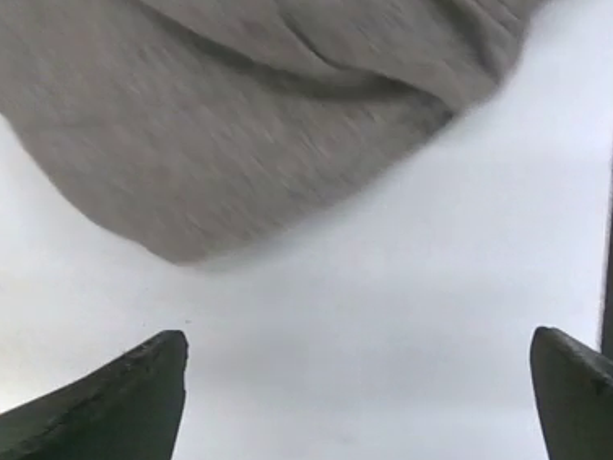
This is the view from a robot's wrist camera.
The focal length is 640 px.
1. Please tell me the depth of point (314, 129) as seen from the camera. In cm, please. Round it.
20 centimetres
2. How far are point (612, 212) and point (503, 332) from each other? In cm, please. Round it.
6 centimetres
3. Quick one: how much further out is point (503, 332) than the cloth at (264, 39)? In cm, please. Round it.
4 centimetres
